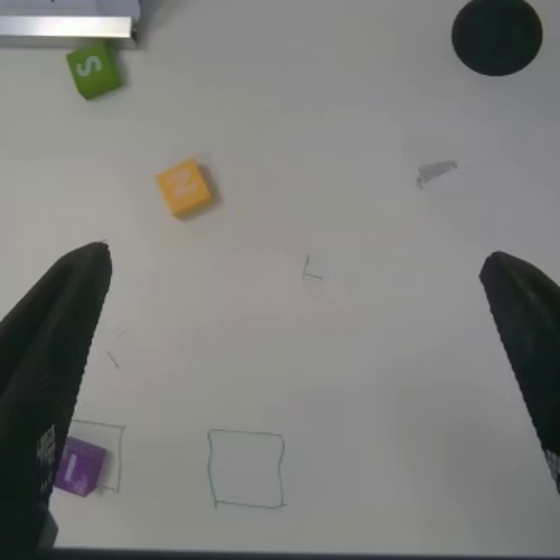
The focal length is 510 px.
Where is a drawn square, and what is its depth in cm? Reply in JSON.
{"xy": [248, 451], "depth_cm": 33.2}
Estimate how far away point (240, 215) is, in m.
0.347
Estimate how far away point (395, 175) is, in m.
0.339
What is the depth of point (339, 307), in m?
0.335
